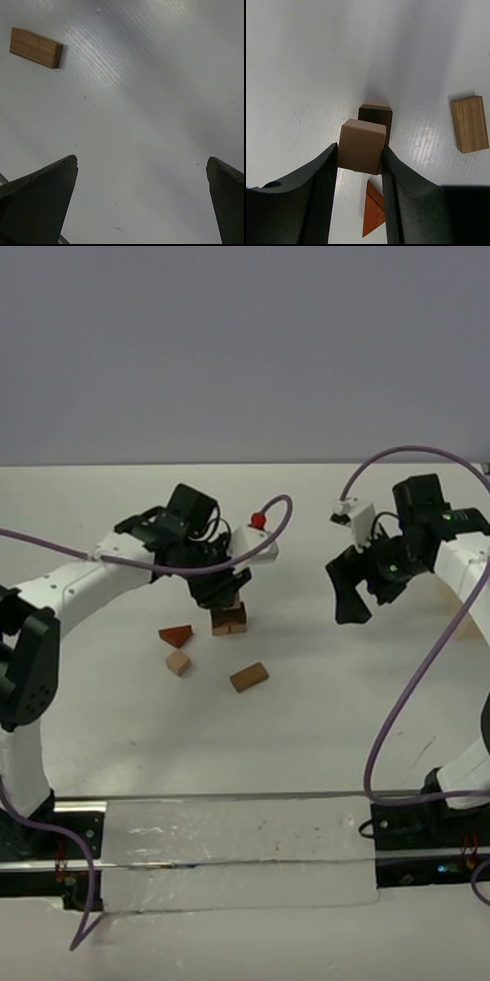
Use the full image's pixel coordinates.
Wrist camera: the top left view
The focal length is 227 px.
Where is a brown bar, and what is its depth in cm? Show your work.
Location: (36, 48)
Edges: (10, 38), (60, 57)
Span in the image = √((60 − 10)² + (57 − 38)²) = 53 px
Actual span ≈ 6.2 cm
Distance from the camera = focal length × actual span / span in the image = 227 × 6.2 / 53 = 26.6 cm
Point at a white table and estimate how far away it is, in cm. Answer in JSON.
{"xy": [202, 71], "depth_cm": 24.8}
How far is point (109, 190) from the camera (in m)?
0.316
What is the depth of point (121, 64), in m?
0.263
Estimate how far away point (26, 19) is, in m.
0.270
